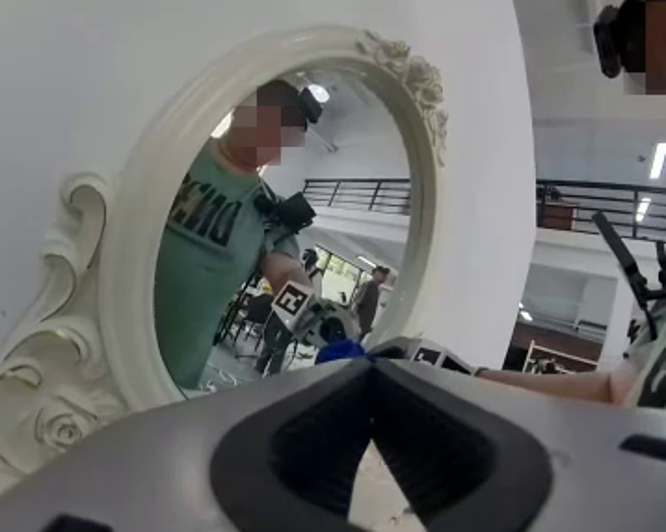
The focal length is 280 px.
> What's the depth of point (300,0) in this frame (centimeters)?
about 27.6 centimeters
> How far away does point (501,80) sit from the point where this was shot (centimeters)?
about 79.7 centimeters
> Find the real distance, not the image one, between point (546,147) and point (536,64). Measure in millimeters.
about 1825 millimeters
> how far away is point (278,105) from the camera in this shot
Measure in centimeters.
about 31.1 centimeters
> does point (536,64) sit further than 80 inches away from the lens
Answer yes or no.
yes
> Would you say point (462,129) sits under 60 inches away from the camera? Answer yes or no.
yes
